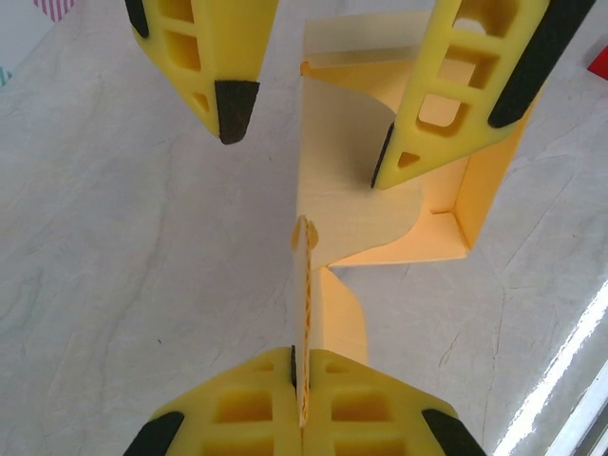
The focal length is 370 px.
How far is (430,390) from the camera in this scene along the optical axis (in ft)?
0.980

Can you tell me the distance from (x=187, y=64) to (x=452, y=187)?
0.196 meters

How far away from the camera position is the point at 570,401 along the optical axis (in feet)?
0.914

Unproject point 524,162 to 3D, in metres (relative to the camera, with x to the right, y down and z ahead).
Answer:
(0.200, -0.059, 0.327)

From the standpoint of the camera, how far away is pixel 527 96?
0.254ft

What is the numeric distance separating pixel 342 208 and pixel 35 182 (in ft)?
1.509

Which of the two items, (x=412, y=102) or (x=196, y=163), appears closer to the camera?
(x=412, y=102)

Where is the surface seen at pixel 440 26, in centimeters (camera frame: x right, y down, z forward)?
(2.8, -4.1, 7.4)

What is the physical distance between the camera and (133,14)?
0.098m

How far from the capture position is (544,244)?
308 mm

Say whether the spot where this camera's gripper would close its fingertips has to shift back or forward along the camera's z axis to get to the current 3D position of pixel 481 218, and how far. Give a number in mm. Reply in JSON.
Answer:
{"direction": "forward", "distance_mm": 139}

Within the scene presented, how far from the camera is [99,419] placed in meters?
0.349

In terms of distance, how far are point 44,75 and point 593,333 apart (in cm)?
64.7

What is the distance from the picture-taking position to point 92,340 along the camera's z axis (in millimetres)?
370

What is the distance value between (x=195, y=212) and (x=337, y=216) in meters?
0.298

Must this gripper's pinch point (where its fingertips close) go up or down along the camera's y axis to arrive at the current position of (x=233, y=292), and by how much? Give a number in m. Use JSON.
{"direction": "down", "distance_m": 0.024}

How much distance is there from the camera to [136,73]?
44.2 centimetres

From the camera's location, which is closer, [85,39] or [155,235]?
[155,235]

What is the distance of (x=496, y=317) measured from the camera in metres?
0.302

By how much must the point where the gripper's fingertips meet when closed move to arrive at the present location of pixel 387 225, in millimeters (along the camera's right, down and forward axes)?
(24, -36, 12)

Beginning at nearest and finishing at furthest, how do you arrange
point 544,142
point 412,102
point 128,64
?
1. point 412,102
2. point 544,142
3. point 128,64

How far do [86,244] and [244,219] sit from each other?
0.588ft

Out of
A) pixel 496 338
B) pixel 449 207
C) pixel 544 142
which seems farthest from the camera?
pixel 544 142

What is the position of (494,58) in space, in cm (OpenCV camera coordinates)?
(4.0, -3.5, 7.6)

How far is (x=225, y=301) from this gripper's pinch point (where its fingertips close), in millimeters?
270

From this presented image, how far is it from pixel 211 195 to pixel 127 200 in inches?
3.82

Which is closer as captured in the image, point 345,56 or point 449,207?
point 345,56
